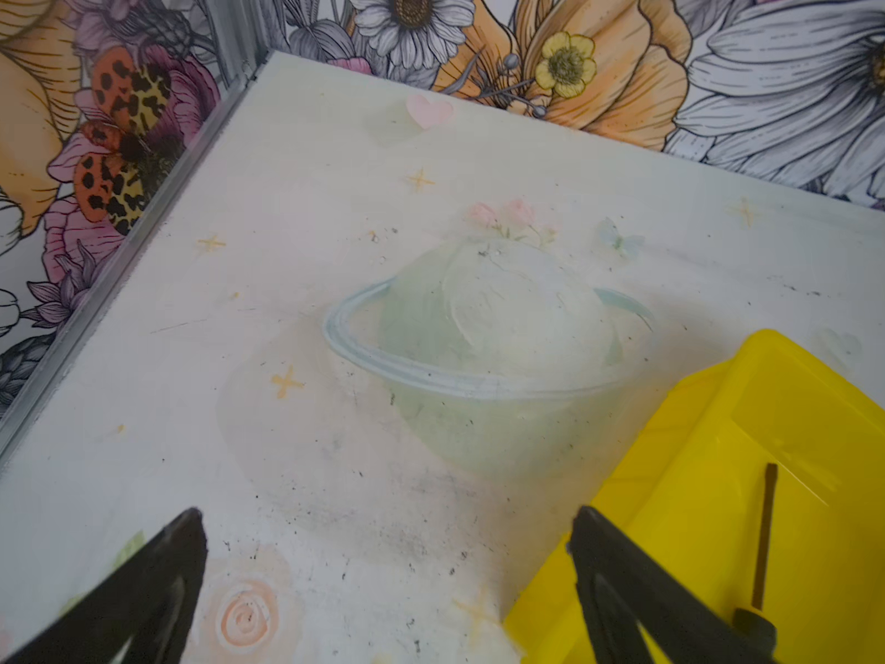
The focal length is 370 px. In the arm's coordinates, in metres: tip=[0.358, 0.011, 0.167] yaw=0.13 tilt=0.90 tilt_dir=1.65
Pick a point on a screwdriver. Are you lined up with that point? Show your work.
Screwdriver: at (752, 623)
Going straight down, the gripper lands at: (381, 517)
Offset right in the image ~ 0.218 m
Offset up in the image ~ -0.054 m
Image right, in the arm's axes = (cos(yaw), sin(yaw)) = (cos(0.13), sin(0.13)) = (0.992, 0.130)
Image up, in the arm's axes = (-sin(yaw), cos(yaw)) = (-0.130, 0.992)
Move = offset right * image right + offset up * image up = 0.218 * (0.992, 0.130) + (-0.054) * (-0.130, 0.992) = (0.223, -0.025) m
Goal = tip + move = (0.358, 0.011) + (0.223, -0.025) = (0.581, -0.014) m
Distance to move = sqrt(0.223**2 + (-0.025)**2) = 0.224 m
Lined up (within 0.02 m)? 0.224 >= 0.02, so no
